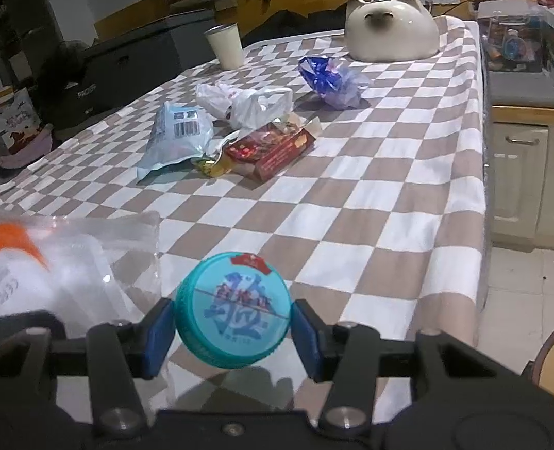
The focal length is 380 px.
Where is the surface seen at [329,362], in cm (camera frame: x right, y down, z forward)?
(1.4, 3.6, 9.7)

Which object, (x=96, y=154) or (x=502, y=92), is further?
(x=502, y=92)

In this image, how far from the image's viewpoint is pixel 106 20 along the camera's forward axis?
207.7 cm

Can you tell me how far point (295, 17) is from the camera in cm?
135.3

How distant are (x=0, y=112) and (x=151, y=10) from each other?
115.0cm

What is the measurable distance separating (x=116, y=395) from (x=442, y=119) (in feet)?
1.29

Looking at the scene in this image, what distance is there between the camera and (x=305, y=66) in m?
0.48

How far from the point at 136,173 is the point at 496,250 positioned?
47.15 inches

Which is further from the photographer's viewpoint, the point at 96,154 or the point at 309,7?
the point at 309,7

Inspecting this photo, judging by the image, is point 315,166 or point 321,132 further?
point 321,132

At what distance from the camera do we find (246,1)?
165.1cm

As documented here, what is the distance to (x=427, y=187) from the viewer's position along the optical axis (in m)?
0.28

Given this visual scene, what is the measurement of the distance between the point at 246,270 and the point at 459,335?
108mm

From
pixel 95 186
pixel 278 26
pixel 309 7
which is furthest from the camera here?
pixel 309 7

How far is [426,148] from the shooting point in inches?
12.92

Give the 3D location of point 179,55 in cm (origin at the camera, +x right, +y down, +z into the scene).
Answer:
(-43.3, -77.2, 158.6)

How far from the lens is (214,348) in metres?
0.12

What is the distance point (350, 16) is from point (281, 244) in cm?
53.6

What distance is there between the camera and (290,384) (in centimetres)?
17.4

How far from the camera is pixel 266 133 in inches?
15.03

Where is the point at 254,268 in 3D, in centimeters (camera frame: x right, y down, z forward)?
(-0.8, 1.6, 14.2)

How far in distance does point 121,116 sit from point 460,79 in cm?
65.3

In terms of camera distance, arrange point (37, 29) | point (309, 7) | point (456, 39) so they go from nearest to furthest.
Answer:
point (456, 39) < point (309, 7) < point (37, 29)
